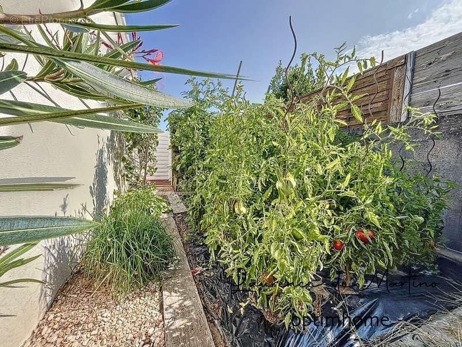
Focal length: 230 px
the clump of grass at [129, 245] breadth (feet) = 2
